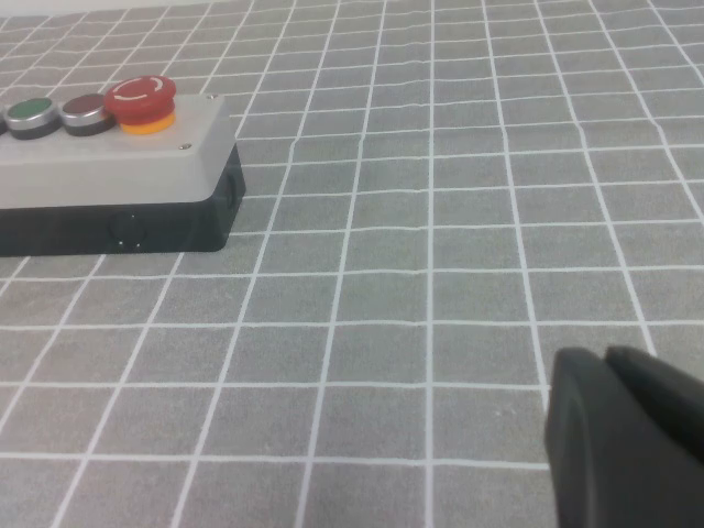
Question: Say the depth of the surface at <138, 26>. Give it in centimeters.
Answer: That's 70 cm.

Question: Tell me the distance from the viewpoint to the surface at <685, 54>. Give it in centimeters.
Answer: Roughly 51 cm.

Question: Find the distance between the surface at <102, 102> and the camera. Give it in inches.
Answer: Around 14 in.

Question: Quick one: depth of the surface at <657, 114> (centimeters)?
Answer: Close to 45 cm.

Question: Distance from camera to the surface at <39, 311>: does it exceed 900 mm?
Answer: No.

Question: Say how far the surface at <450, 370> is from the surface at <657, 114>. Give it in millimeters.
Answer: That's roughly 265 mm.

